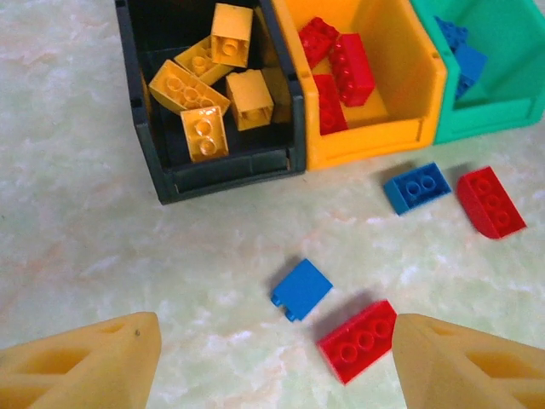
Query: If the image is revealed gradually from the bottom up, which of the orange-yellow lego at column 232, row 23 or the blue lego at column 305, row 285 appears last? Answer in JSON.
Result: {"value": "the orange-yellow lego"}
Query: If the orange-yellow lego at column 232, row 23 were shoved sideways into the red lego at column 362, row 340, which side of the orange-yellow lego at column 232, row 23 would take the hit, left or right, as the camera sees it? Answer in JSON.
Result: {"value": "right"}
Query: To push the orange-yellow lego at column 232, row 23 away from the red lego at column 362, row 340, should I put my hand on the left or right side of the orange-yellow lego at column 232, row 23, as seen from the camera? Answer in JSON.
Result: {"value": "right"}
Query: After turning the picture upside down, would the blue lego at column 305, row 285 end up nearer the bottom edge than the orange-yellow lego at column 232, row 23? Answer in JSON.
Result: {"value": "no"}
